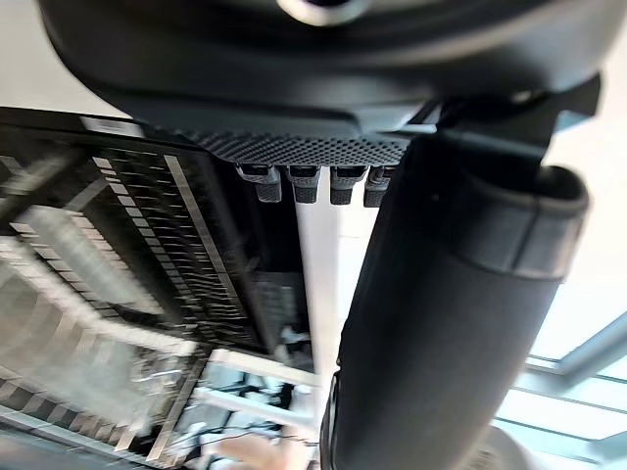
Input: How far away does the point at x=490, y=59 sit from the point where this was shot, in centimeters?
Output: 4.0 centimeters
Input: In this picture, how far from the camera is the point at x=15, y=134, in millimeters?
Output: 323 millimeters
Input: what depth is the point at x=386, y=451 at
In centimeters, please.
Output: 6.4 centimeters
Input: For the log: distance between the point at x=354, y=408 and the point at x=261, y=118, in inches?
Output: 2.5 inches
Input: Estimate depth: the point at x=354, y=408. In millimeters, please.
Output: 66 millimeters
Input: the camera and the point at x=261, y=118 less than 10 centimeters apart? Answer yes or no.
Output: yes
